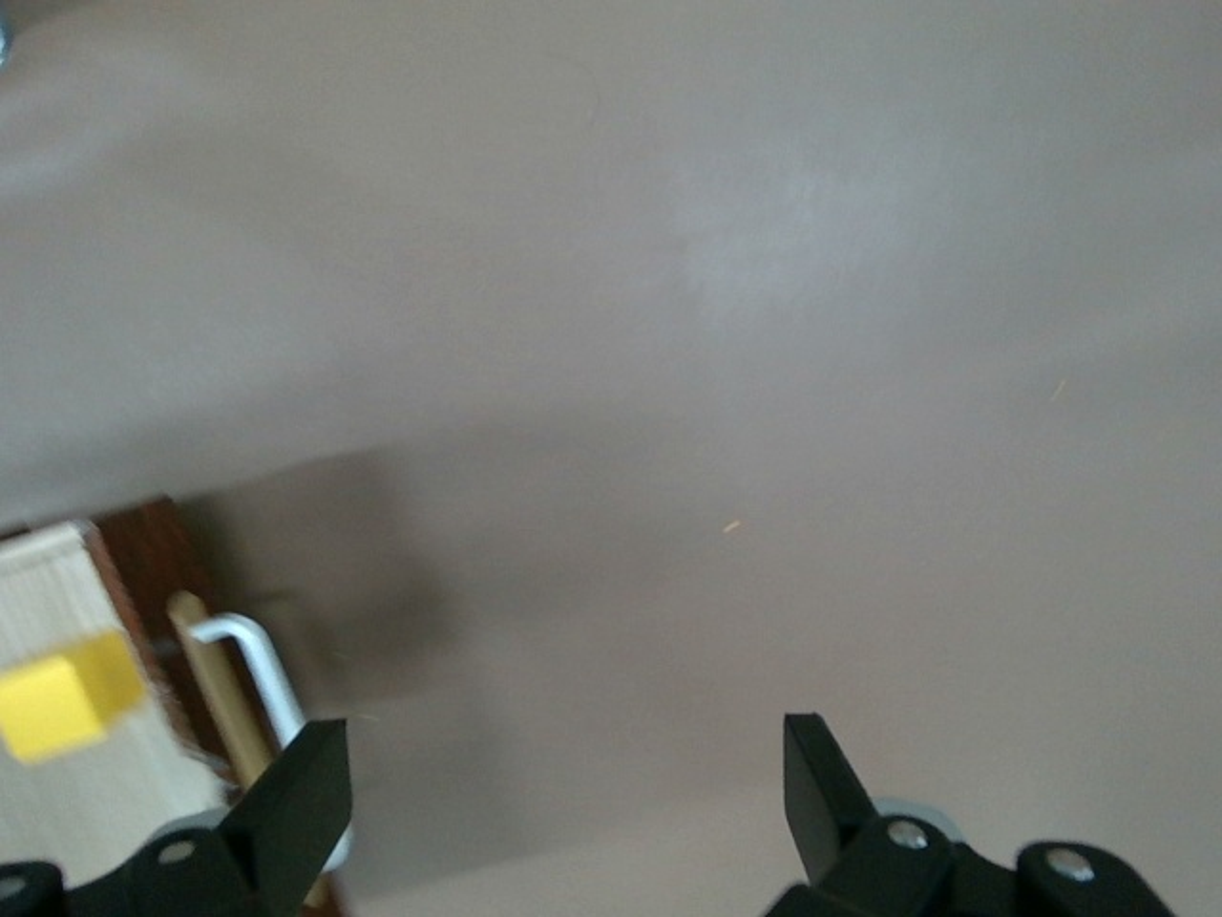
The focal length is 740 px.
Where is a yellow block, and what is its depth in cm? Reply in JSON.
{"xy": [62, 702], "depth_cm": 40.4}
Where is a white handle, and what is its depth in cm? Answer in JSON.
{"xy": [260, 658], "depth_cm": 42.8}
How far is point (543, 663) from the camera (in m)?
0.559
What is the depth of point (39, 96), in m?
0.496
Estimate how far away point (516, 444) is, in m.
0.531
